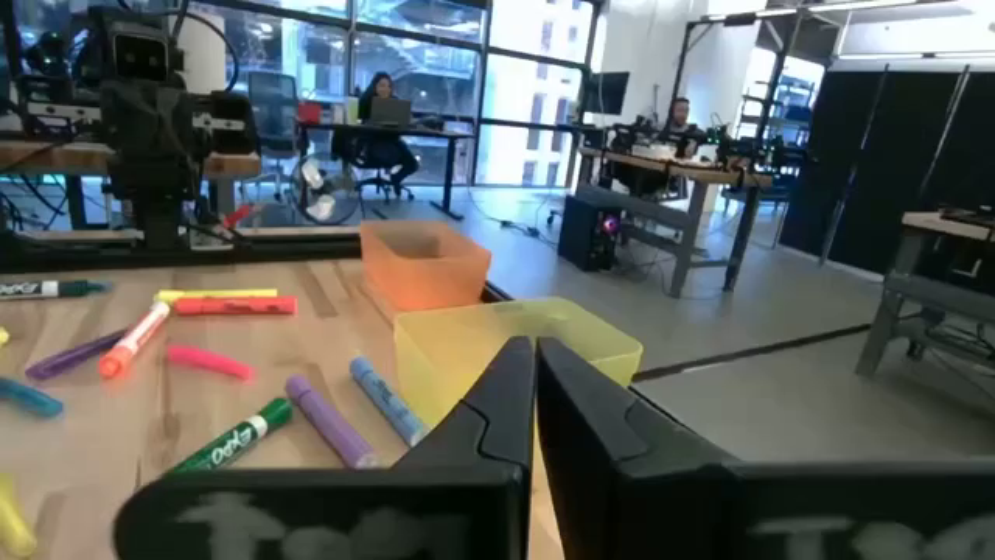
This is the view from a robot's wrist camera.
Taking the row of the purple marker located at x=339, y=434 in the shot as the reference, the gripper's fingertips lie above it.
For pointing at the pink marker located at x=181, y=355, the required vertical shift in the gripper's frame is down.
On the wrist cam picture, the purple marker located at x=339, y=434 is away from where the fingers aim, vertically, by 172 millimeters down.
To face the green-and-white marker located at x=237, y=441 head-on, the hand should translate 182 millimeters left and 165 millimeters down.
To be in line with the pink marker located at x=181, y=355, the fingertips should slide 285 millimeters left.
